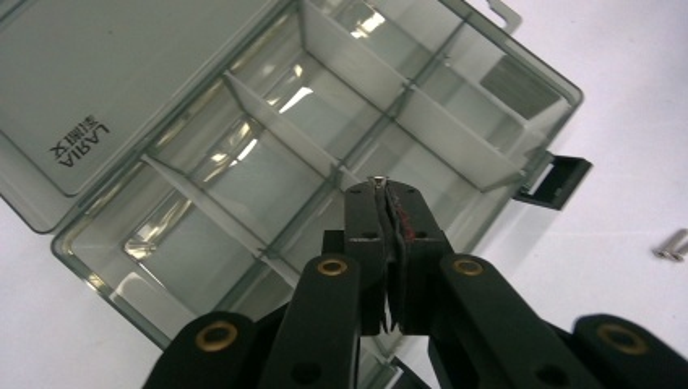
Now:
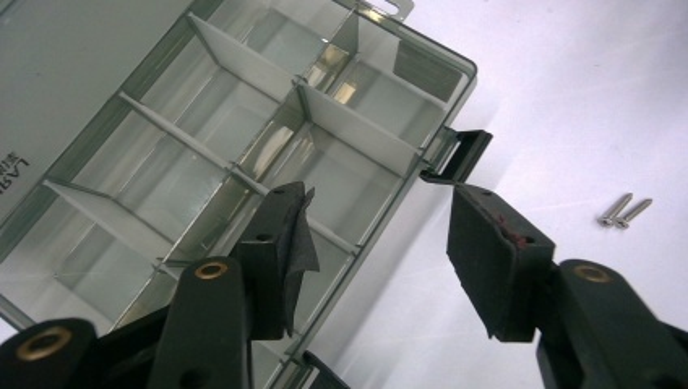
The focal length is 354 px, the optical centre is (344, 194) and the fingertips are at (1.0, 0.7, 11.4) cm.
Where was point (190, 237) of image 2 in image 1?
[286, 229]
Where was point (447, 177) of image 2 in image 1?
[542, 199]
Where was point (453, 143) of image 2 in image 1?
[544, 165]
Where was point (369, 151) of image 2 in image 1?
[453, 160]
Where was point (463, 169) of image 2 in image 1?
[564, 195]
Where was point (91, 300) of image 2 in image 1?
[158, 275]
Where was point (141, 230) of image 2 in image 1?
[223, 214]
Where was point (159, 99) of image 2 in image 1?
[245, 70]
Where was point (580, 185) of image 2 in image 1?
[641, 215]
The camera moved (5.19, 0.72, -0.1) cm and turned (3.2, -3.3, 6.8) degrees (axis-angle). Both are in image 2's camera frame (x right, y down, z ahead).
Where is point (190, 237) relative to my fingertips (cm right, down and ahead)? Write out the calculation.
Match in image 1: (286, 229)
Lens distortion: small
Without the rotation = (286, 229) rotated by (-3.2, 3.3, -6.8) degrees = (312, 254)
Parallax in x = 312 − 190 = 122 px
Pixels from centre = 312 − 344 = -32 px
Depth = (focal length × move right − pixels from centre × move ahead) ÷ parallax = (354 × 5.19 − (-32) × (-0.1)) ÷ 122 = (1837.26 − 3.2) ÷ 122 = 1834.06 ÷ 122 = 15.0 cm
Right of the camera = (x − centre x) × depth ÷ focal length = (190 − 344) × 15.0 ÷ 354 = -6.5 cm
Down from the camera = (y − centre y) × depth ÷ focal length = (237 − 194) × 15.0 ÷ 354 = 1.8 cm
Offset = (right, down, depth) − fingertips = (-6.5, 1.8, 15.0) − (1.0, 0.7, 11.4) = (-7.5, 1.1, 3.6) cm
Between the fingers? no
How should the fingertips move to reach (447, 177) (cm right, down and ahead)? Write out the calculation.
Match in image 1: (542, 199)
Lens distortion: small
Without the rotation = (542, 199) rotated by (-3.2, 3.3, -6.8) degrees = (570, 194)
Parallax in x = 570 − 447 = 123 px
Pixels from centre = 570 − 344 = 226 px
Depth = (focal length × move right − pixels from centre × move ahead) ÷ parallax = (354 × 5.19 − 226 × (-0.1)) ÷ 123 = (1837.26 − (-22.6)) ÷ 123 = 1859.86 ÷ 123 = 15.1 cm
Right of the camera = (x − centre x) × depth ÷ focal length = (447 − 344) × 15.1 ÷ 354 = 4.4 cm
Down from the camera = (y − centre y) × depth ÷ focal length = (177 − 194) × 15.1 ÷ 354 = -0.7 cm
Offset = (right, down, depth) − fingertips = (4.4, -0.7, 15.1) − (1.0, 0.7, 11.4) = (3.4, -1.4, 3.7) cm
Between the fingers? no
